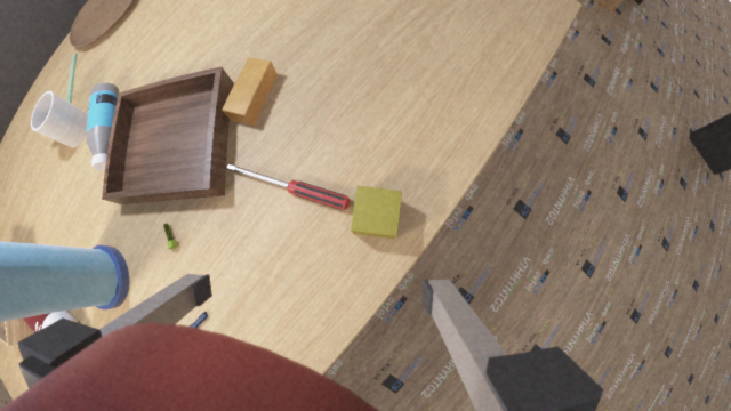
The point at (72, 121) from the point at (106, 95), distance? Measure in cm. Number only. 8.4
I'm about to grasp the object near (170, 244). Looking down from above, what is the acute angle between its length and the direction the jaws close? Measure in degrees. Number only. 63
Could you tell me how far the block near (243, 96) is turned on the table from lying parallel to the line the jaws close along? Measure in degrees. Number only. 72
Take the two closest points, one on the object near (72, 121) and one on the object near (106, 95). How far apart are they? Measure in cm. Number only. 3.5
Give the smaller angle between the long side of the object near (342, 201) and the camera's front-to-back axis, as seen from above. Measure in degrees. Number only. 68
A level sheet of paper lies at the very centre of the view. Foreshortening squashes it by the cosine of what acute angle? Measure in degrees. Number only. 9
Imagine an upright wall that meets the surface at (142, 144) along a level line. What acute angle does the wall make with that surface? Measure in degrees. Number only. 90
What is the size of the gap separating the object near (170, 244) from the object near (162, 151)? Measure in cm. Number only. 3.0
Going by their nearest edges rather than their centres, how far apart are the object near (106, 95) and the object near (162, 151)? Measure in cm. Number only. 0.9
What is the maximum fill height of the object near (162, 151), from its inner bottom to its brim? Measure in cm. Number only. 3.3
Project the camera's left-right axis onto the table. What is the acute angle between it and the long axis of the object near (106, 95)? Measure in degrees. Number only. 74
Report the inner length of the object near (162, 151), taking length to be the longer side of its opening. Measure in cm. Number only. 16.0
